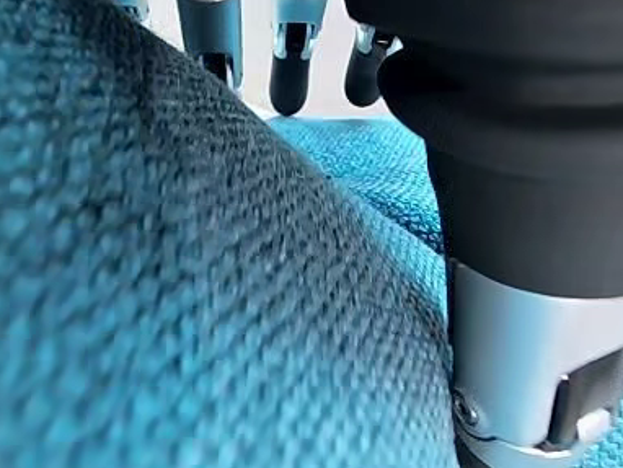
(1) What depth does the camera see pixel x=462, y=367 at?
Solution: 0.082 meters.
(2) How far away from the viewer does pixel x=537, y=7 sit?
Solution: 0.047 meters.
(3) Quick one: pixel x=141, y=206 or pixel x=521, y=426, which is farther out from the camera?
Solution: Pixel x=521, y=426.
(4) What distance separates pixel x=612, y=307 from pixel x=225, y=105?
Solution: 0.060 meters.
